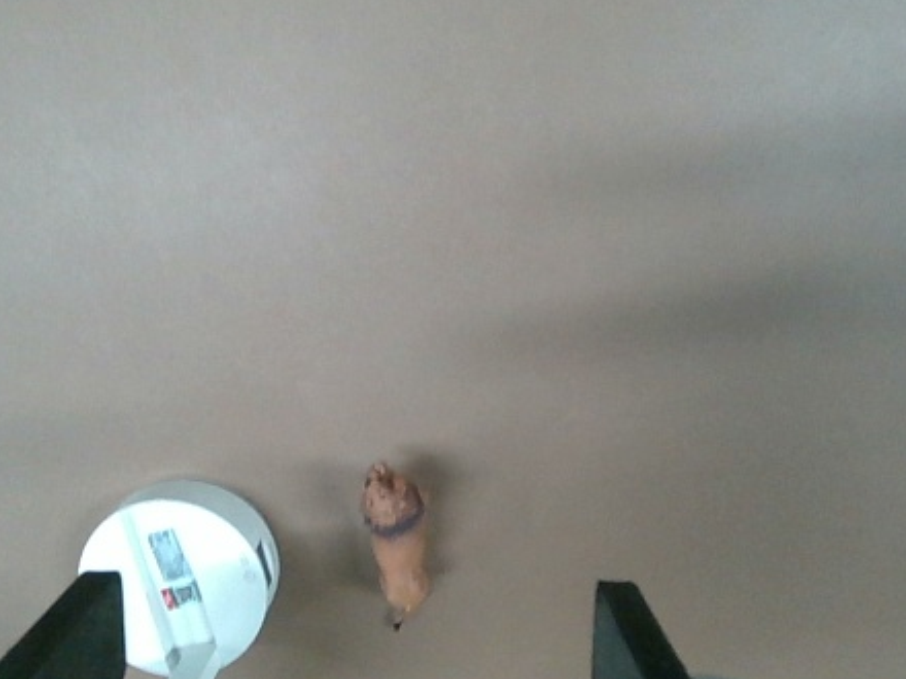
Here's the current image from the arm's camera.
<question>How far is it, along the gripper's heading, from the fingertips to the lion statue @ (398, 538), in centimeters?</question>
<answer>~26.4cm</answer>
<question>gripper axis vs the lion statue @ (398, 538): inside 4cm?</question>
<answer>No</answer>
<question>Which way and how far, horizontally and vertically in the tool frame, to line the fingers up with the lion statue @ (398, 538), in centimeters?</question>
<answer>0.4cm right; 7.8cm down</answer>
